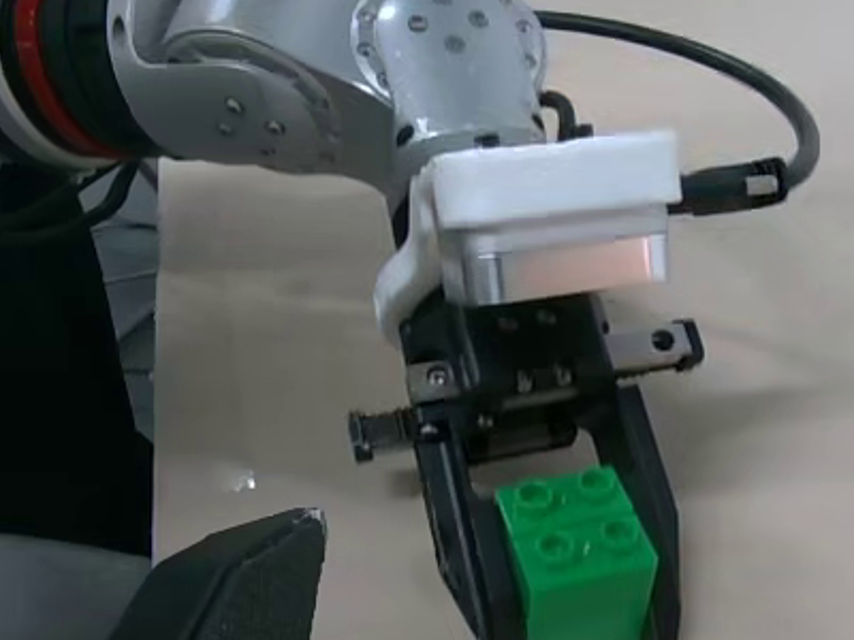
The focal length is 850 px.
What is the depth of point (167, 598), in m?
0.072
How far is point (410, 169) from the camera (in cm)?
21.6
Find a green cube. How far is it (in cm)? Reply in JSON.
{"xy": [586, 564], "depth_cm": 18.4}
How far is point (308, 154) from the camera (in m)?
0.240
